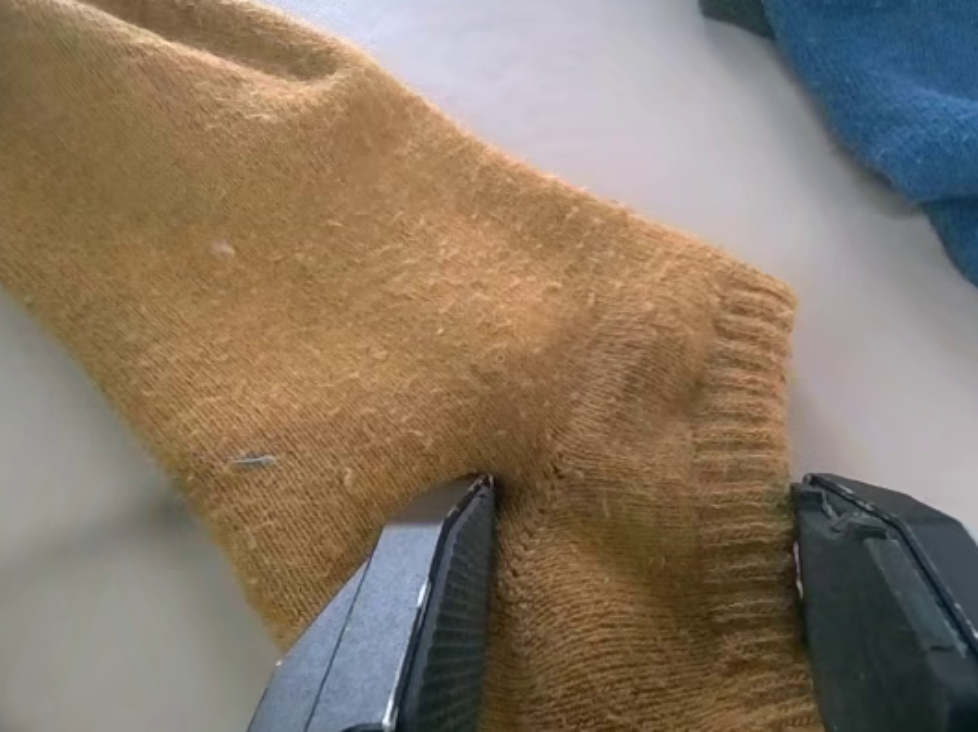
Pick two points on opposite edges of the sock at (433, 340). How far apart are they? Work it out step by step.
Real size: about 7.5 cm
Edge pixels: (217, 537), (591, 198)
Size in pixels = sqrt((591 - 217)^2 + (537 - 198)^2) = 505 px
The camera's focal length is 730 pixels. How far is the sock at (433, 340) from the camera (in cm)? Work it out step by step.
Distance = focal length * real size / size in pixels = 730 * 7.5 / 505 = 10.8 cm
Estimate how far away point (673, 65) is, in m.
0.159
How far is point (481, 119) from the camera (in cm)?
14.2
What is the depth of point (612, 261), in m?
0.112
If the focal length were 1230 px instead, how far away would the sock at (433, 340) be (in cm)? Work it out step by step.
Distance = focal length * real size / size in pixels = 1230 * 7.5 / 505 = 18.3 cm
